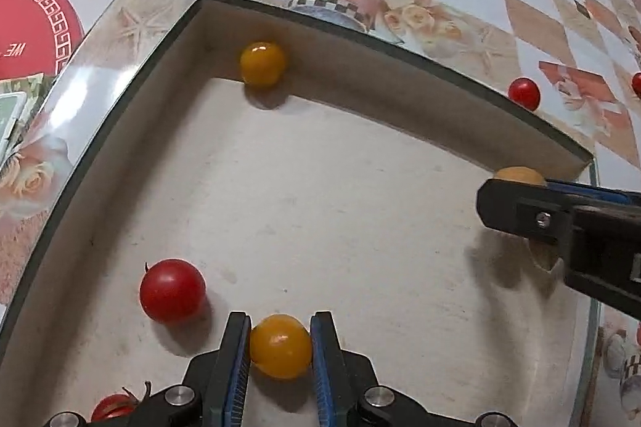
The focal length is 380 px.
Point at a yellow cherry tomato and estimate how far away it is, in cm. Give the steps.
Location: (280, 345)
Edge pixels: (280, 313), (280, 381)
Size in pixels = 381 − 313 = 68 px
Real size ≈ 2.1 cm
Depth = focal length × real size ÷ size in pixels = 380 × 2.1 ÷ 68 = 11.7 cm
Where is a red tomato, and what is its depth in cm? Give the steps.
Location: (172, 291)
Edge pixels: (169, 258), (175, 325)
Size in pixels = √((175 − 169)² + (325 − 258)²) = 67 px
Real size ≈ 2.2 cm
Depth = focal length × real size ÷ size in pixels = 380 × 2.2 ÷ 67 = 12.5 cm
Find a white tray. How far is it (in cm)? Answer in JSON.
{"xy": [400, 100], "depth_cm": 17.0}
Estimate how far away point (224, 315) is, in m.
0.135
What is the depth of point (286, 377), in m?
0.113
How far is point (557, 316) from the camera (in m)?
0.139
